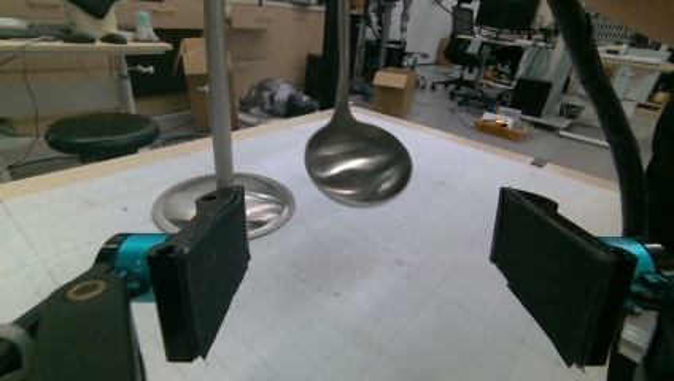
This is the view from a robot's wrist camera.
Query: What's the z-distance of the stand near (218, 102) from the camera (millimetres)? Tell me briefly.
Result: In this image, the depth of the stand near (218, 102) is roughly 322 mm.
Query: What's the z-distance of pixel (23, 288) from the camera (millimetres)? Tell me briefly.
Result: In this image, the depth of pixel (23, 288) is roughly 252 mm.
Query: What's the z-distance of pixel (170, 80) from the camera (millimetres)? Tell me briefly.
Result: In this image, the depth of pixel (170, 80) is roughly 2243 mm.
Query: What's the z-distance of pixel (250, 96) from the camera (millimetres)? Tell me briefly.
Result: In this image, the depth of pixel (250, 96) is roughly 2710 mm.
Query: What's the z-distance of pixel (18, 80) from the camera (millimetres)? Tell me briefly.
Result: In this image, the depth of pixel (18, 80) is roughly 1606 mm.
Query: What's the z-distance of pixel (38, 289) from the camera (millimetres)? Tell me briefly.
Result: In this image, the depth of pixel (38, 289) is roughly 253 mm.
